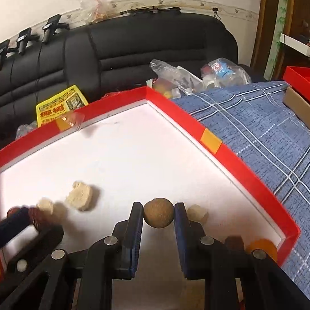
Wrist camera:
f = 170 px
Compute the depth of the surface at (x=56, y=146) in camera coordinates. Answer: ~195 millimeters
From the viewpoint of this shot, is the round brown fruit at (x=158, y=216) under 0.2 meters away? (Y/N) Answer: Y
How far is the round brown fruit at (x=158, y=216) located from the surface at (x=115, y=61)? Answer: ~939 millimeters
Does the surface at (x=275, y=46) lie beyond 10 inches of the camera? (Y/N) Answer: Y
